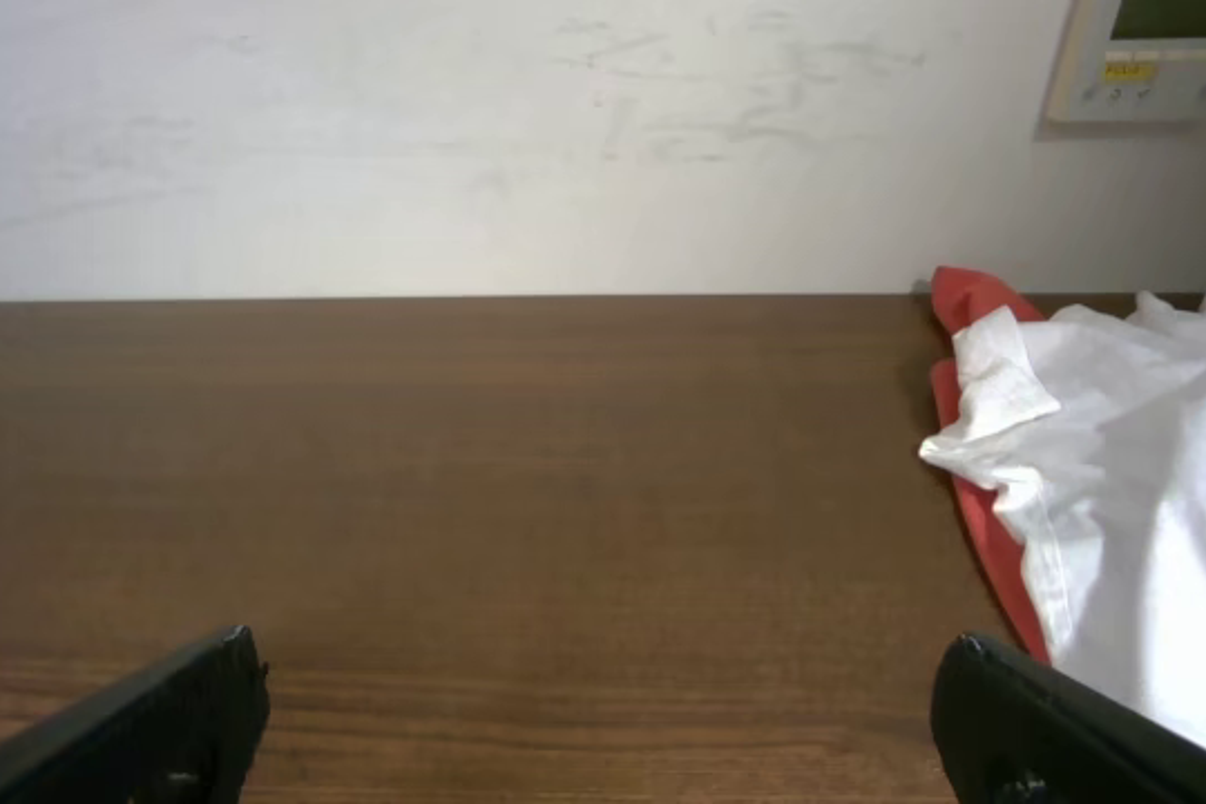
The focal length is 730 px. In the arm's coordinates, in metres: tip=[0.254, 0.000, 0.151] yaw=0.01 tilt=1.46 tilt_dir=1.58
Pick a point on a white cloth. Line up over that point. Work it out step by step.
White cloth: pixel (1133, 432)
Going straight down, the gripper lands: below the image
Offset right in the image ≈ 0.255 m
Offset up in the image ≈ 0.227 m
Image right, in the arm's axes = (cos(yaw), sin(yaw)) = (cos(0.01), sin(0.01)) = (1.000, 0.010)
Image up, in the arm's axes = (-sin(yaw), cos(yaw)) = (-0.010, 1.000)
Move = offset right * image right + offset up * image up = 0.255 * (1.000, 0.010) + 0.227 * (-0.010, 1.000) = (0.253, 0.230) m
Goal = tip + move = (0.254, 0.000) + (0.253, 0.230) = (0.507, 0.230) m
Distance to move = sqrt(0.253^2 + 0.230^2) = 0.342 m
Already lined up (within 0.02 m)? 0.342 >= 0.02, so no
